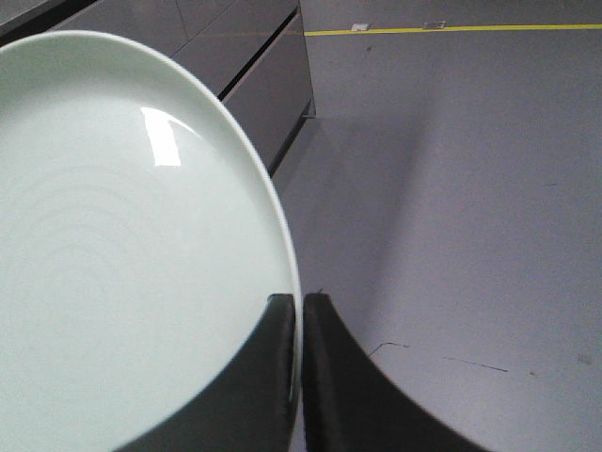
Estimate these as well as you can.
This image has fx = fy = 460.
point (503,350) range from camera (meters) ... 1.15
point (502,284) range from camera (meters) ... 1.29
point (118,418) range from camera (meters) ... 0.15
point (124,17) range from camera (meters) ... 0.98
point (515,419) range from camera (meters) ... 1.02
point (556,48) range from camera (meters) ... 2.23
